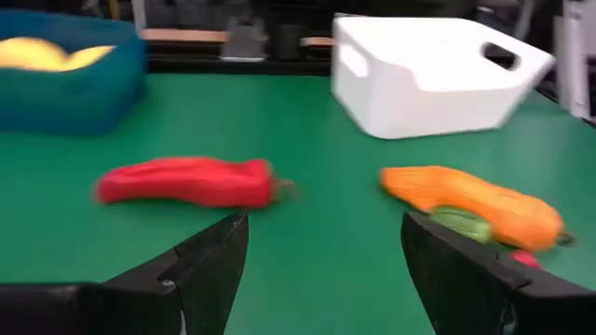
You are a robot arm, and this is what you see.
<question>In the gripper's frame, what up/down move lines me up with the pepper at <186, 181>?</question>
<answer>2.1 cm down</answer>
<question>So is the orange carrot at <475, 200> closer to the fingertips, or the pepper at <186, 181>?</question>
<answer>pepper</answer>
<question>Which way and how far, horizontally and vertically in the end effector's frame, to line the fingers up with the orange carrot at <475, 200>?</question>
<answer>11.4 cm right / 3.8 cm down</answer>
